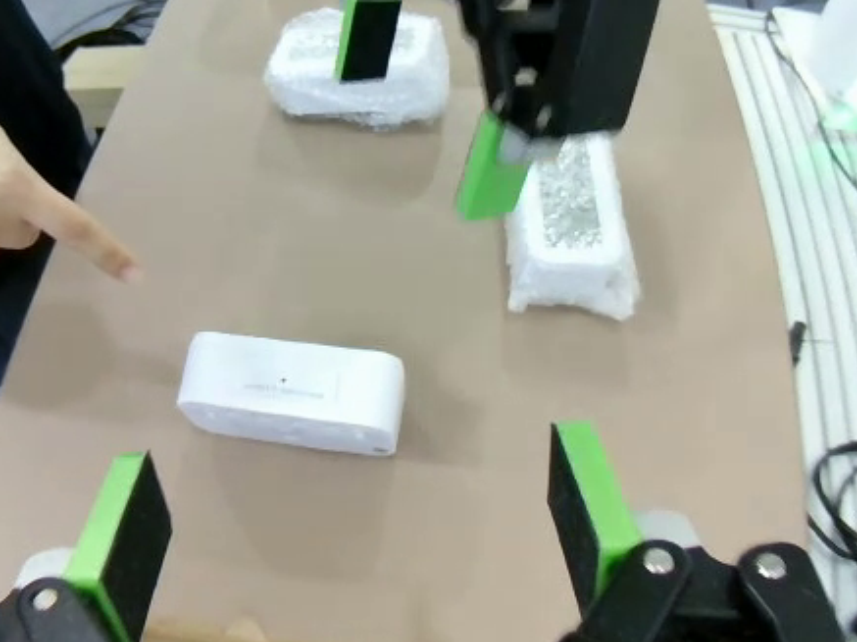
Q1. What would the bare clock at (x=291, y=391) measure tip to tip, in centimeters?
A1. ~13.4 cm

